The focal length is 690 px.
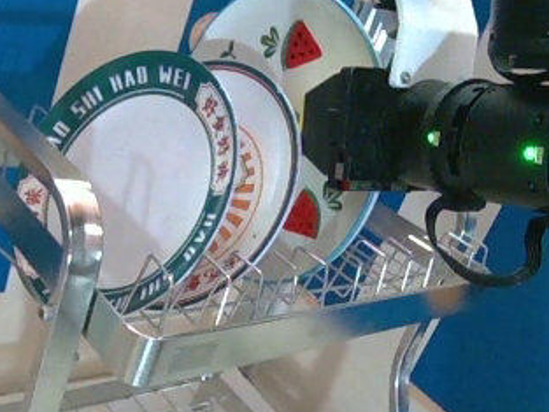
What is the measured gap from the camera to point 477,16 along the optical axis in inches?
31.19

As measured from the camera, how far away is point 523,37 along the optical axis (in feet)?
0.966

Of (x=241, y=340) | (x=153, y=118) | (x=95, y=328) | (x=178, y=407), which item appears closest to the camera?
(x=95, y=328)

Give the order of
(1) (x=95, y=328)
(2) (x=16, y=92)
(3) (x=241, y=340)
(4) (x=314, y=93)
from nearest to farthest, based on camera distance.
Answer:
1. (1) (x=95, y=328)
2. (3) (x=241, y=340)
3. (4) (x=314, y=93)
4. (2) (x=16, y=92)

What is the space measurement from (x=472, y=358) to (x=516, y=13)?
1.894 feet

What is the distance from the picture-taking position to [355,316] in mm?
448

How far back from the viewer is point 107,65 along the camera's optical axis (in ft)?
1.504

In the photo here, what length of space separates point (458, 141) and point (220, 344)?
6.17 inches

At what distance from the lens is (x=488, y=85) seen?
338 mm

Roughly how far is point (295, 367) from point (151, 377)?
2.167 feet

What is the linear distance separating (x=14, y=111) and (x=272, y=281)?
19.0 centimetres

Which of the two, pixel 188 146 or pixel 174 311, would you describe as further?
pixel 188 146

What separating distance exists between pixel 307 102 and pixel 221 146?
0.200 ft

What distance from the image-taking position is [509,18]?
29.9cm

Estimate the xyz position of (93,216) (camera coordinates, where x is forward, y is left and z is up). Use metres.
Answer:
(0.333, 0.089, -0.005)

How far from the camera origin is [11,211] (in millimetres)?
362

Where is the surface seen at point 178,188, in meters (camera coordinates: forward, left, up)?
(0.411, 0.058, 0.011)

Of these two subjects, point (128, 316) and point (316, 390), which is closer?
point (128, 316)

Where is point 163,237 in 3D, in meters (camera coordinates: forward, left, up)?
(0.403, 0.066, -0.018)

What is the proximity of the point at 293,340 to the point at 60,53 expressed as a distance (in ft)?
1.177

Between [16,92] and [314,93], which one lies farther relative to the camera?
[16,92]

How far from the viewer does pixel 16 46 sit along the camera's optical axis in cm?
57.7

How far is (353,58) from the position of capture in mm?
457
